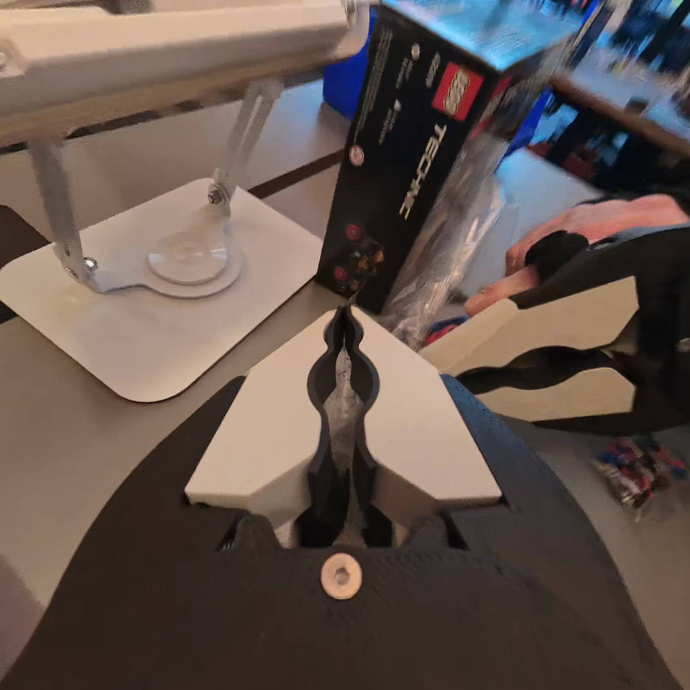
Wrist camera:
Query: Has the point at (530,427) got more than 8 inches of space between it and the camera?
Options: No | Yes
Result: Yes
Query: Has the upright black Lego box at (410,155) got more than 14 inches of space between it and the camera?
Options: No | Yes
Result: No
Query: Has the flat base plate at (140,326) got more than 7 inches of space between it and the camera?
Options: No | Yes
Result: Yes
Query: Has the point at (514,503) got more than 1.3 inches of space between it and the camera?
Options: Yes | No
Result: Yes
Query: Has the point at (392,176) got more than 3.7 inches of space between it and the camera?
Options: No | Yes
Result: Yes
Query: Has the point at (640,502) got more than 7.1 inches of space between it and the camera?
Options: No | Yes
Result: Yes
